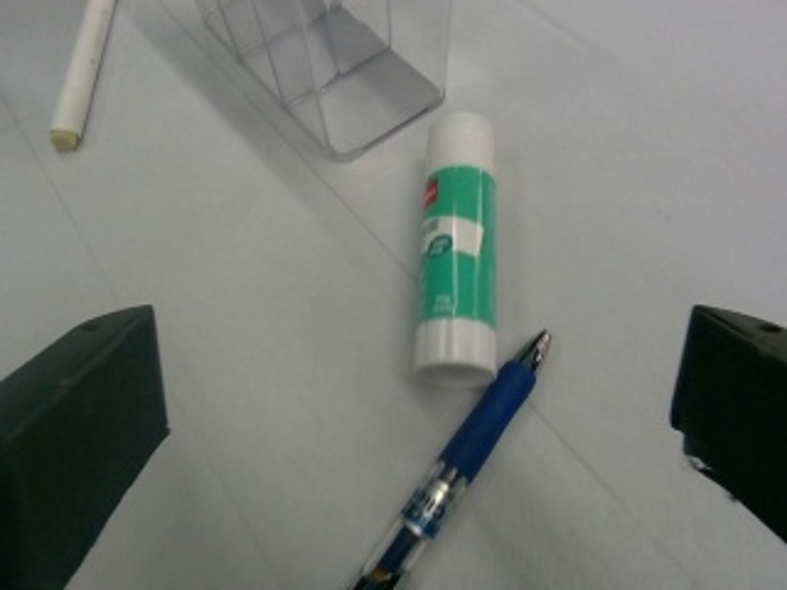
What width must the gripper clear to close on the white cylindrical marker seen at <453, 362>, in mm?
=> 23 millimetres.
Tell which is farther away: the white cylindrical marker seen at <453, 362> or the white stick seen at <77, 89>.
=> The white stick.
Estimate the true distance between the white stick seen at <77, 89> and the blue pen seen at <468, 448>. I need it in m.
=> 0.229 metres.
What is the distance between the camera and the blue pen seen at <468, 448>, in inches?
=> 6.1 inches.
